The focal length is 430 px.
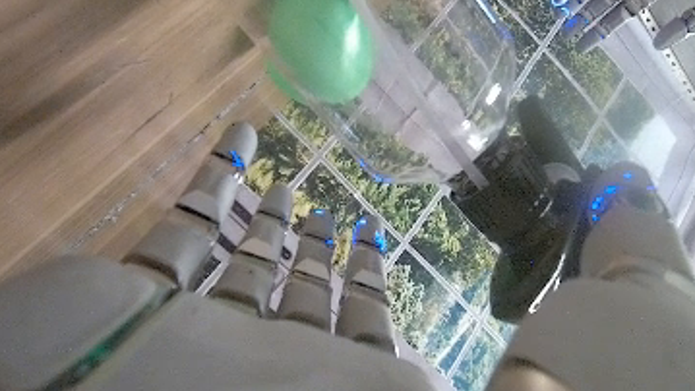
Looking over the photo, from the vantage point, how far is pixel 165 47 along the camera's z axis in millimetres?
204

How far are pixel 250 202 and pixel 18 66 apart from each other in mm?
523

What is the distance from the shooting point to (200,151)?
1.463ft

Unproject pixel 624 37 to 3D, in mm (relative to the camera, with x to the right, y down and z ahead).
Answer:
(638, -333, 976)

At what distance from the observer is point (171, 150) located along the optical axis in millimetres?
349

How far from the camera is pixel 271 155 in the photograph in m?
0.68

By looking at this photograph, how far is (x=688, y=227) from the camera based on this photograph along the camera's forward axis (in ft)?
3.11

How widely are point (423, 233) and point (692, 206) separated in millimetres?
714

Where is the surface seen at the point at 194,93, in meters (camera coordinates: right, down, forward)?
(-0.097, -0.059, 0.289)

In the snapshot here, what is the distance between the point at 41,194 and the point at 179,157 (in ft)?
0.57

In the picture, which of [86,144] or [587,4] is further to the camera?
[587,4]

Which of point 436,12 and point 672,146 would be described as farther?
point 672,146

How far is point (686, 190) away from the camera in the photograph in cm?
97.1

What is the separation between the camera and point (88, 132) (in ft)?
0.68

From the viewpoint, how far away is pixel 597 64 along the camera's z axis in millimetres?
954

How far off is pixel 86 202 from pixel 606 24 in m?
0.45

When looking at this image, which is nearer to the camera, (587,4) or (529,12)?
(587,4)
